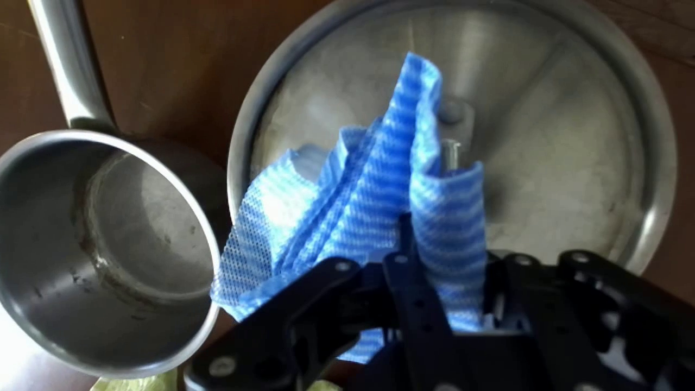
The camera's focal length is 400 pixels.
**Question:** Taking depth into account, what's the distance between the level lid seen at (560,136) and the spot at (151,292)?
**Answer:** 307 mm.

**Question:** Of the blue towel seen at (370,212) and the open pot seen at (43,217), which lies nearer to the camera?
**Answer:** The blue towel.

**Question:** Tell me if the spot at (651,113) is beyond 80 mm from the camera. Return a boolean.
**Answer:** True

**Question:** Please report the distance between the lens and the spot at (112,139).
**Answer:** 210 mm.

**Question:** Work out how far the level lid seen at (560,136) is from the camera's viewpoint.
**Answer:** 188 mm.

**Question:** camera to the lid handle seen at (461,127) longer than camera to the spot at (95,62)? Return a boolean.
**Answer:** False

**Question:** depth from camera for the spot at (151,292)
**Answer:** 318 mm.

